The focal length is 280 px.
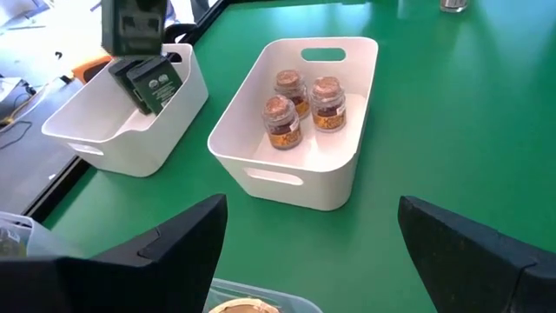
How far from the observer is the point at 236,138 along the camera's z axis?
1.029ft

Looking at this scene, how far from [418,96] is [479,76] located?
0.083 metres

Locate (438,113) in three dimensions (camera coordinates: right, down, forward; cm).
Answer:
(19.1, -5.6, 33.7)

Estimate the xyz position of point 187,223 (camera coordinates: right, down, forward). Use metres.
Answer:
(-0.026, 0.018, 0.078)

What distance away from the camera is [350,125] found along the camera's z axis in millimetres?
351

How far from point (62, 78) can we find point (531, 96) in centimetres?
373.9

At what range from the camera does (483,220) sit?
9.87 inches

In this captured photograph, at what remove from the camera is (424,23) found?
462 mm

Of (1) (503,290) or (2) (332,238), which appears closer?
(1) (503,290)

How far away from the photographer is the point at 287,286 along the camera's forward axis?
0.252 m

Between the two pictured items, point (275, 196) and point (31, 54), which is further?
point (31, 54)

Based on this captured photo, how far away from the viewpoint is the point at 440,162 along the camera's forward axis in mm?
296

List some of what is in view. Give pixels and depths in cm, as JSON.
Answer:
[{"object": "tin", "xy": [153, 83], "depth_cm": 39.4}]

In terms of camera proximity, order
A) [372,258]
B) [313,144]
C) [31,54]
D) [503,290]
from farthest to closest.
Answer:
[31,54] > [313,144] > [372,258] > [503,290]

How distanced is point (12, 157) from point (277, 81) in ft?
9.189

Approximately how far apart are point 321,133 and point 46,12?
16.866 ft

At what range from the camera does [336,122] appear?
0.335m

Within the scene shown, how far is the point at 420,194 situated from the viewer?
0.916ft
